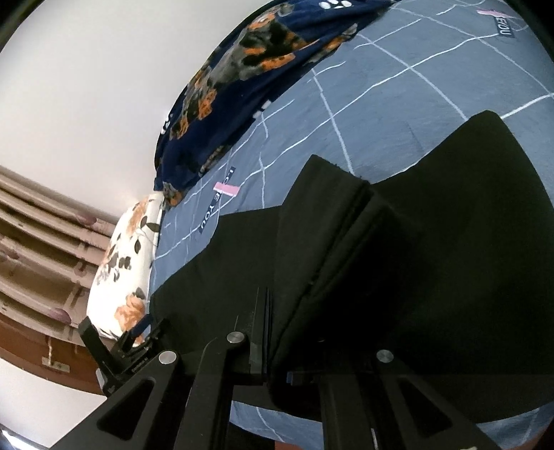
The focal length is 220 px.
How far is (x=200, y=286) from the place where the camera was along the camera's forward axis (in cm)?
30.1

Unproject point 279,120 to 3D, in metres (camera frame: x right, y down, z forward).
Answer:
(0.004, -0.174, 0.339)

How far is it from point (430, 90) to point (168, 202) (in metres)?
0.734

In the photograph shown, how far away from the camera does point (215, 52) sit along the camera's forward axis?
404 mm

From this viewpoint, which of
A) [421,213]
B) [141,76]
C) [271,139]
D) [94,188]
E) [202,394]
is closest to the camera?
[202,394]

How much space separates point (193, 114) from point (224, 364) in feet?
1.700

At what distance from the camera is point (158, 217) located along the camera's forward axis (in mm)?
744

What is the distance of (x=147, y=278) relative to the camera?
25.54 inches

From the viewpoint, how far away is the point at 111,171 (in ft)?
2.427

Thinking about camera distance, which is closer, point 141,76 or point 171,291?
point 171,291

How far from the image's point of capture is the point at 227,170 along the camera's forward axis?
43.3 centimetres

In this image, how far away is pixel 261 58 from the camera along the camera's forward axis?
0.322 metres

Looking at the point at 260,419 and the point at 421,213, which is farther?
the point at 260,419

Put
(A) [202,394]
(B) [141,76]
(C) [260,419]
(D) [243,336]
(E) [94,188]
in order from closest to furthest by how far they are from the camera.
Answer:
(A) [202,394] < (D) [243,336] < (C) [260,419] < (B) [141,76] < (E) [94,188]

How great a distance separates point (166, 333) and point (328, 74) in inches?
19.58

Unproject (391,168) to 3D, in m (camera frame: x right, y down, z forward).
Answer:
(0.097, -0.049, 0.166)

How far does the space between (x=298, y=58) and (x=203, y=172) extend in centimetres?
35.9

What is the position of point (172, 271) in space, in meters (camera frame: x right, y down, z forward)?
(-0.250, 0.108, 0.479)

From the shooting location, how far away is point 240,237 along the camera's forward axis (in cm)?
26.5

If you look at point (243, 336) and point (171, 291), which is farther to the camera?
point (171, 291)

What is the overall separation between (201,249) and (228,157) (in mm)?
207

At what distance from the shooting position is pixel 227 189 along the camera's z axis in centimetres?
39.3

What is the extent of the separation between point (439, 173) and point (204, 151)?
1.567 feet
